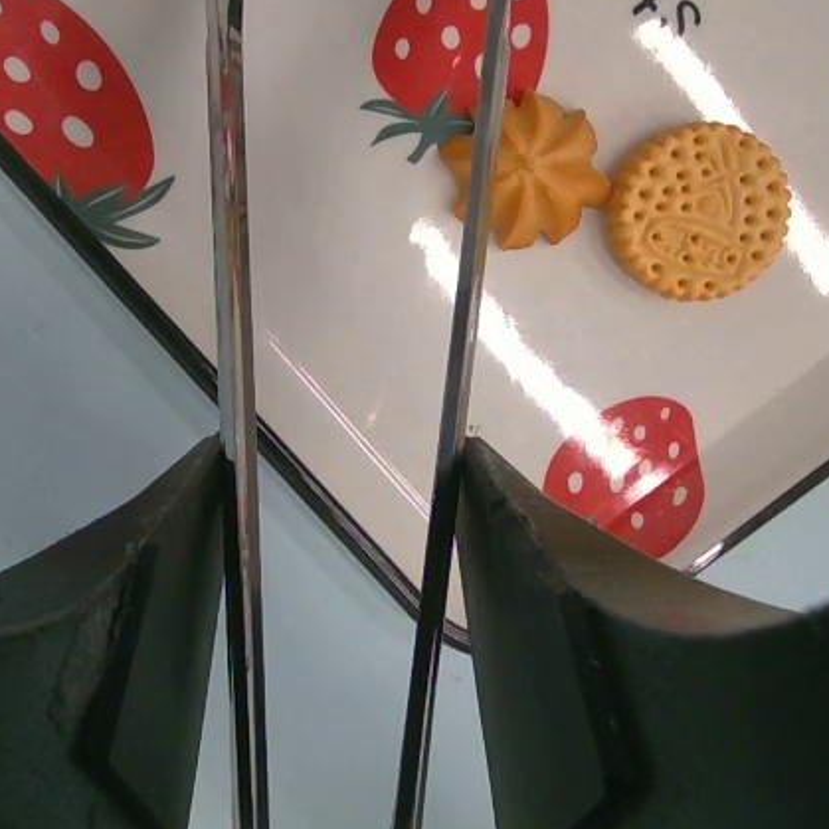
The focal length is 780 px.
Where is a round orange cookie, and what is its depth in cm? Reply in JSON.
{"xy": [697, 206], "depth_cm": 20.7}
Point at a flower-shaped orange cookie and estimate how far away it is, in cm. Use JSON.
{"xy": [549, 181], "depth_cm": 20.4}
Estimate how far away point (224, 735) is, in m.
0.253
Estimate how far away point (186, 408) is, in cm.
23.1
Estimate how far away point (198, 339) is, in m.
0.222
